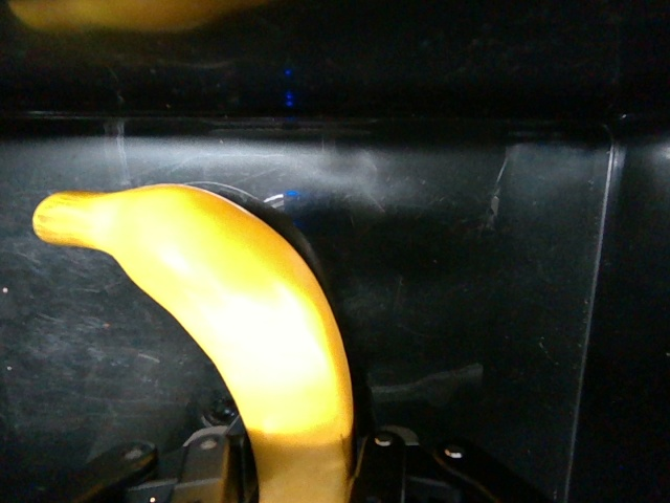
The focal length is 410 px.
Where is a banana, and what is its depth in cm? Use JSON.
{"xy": [238, 287], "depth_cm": 9.5}
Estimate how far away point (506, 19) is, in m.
0.08
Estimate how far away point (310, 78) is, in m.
0.11
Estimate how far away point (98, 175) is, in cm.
13.7
